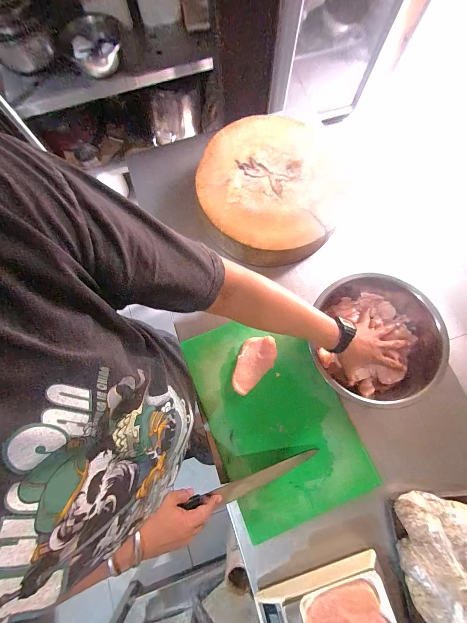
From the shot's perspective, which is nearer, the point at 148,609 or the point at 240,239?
the point at 240,239

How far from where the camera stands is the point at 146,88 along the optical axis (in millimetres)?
1090

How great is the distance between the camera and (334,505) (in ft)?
1.830

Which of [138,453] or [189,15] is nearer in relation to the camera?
[138,453]

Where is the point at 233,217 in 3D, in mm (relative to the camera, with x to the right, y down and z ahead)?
(0, -225, 641)

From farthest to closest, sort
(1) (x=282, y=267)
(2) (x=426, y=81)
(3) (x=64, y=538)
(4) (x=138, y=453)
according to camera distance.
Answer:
(2) (x=426, y=81) > (1) (x=282, y=267) > (4) (x=138, y=453) > (3) (x=64, y=538)

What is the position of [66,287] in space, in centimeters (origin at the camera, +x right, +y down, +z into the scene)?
(-12.6, -1.8, 20.1)

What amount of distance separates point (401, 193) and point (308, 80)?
0.874 metres

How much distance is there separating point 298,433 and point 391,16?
5.831 feet

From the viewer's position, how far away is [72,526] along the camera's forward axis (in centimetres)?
24.5

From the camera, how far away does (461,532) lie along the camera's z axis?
493mm

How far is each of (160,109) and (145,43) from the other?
0.216 metres

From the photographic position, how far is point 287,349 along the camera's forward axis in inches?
24.90

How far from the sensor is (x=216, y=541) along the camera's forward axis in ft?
4.031

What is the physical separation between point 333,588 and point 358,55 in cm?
194.4

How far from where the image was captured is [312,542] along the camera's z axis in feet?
1.835

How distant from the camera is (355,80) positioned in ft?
4.445

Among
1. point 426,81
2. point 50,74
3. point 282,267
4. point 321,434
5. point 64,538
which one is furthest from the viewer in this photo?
point 426,81

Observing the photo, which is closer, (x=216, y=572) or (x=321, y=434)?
(x=321, y=434)

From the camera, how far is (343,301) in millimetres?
638

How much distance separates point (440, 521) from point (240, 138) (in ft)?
3.166

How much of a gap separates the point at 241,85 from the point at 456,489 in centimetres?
171.0

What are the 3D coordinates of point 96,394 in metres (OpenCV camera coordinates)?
(-0.122, 0.073, 0.236)
